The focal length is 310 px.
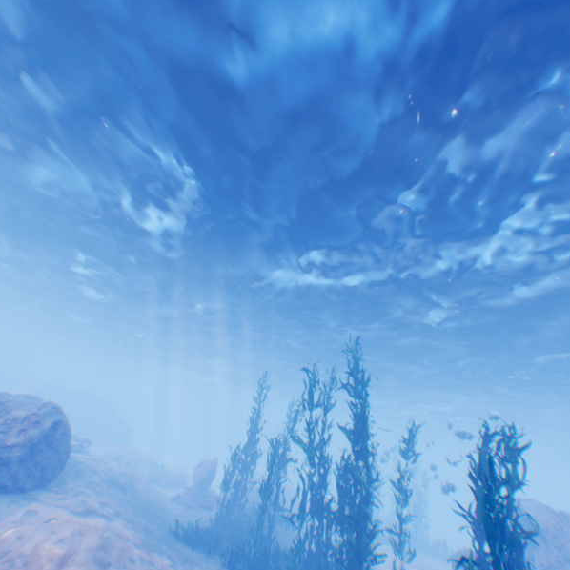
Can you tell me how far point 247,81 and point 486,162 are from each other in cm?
771

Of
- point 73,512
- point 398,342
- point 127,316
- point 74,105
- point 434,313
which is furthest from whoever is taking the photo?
point 127,316

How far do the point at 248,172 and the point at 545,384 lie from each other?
26.5 meters

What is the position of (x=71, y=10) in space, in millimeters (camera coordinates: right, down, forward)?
(-5871, -7535, 8295)

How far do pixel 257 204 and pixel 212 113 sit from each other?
3.99 m

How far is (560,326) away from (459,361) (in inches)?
296

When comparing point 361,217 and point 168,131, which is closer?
point 168,131

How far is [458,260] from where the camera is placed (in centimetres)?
1363

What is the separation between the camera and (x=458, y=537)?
155 feet

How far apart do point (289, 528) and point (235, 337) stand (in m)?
15.5

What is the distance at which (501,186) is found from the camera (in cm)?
1022

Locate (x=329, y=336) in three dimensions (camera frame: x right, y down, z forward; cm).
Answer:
(344, 407, 2389)

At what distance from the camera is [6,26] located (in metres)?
8.98

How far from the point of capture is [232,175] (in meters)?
12.1

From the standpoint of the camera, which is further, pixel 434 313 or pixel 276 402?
pixel 276 402

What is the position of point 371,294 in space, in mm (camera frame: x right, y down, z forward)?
(4876, 517, 17393)

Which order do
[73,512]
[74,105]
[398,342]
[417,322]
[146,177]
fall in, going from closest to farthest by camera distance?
[73,512], [74,105], [146,177], [417,322], [398,342]

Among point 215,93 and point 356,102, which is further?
point 215,93

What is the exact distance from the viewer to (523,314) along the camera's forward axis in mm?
16048

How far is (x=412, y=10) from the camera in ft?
23.0

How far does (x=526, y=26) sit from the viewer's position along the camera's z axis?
687 cm

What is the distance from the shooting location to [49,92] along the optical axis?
10594mm

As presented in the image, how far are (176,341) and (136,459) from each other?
11764 mm
